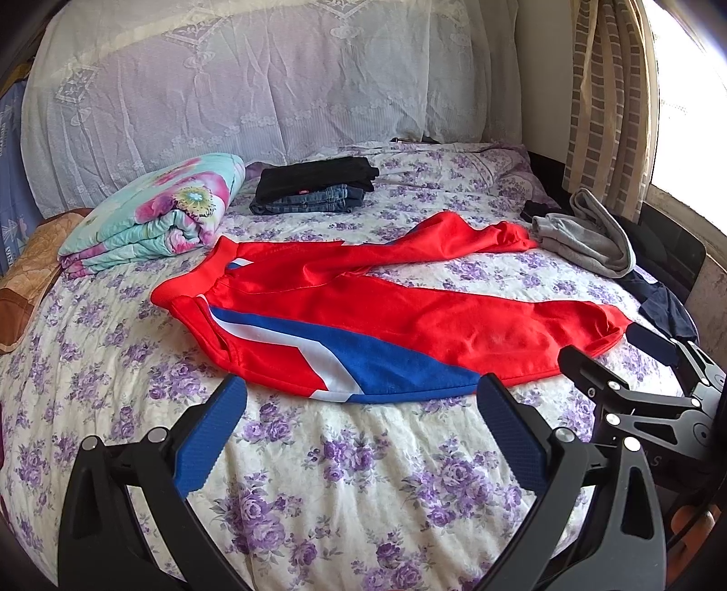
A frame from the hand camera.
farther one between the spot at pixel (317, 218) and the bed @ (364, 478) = spot at pixel (317, 218)
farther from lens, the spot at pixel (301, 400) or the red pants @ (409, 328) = red pants @ (409, 328)
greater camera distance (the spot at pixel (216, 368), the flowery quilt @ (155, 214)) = flowery quilt @ (155, 214)
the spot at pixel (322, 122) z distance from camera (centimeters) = 71
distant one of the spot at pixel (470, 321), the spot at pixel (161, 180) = spot at pixel (161, 180)
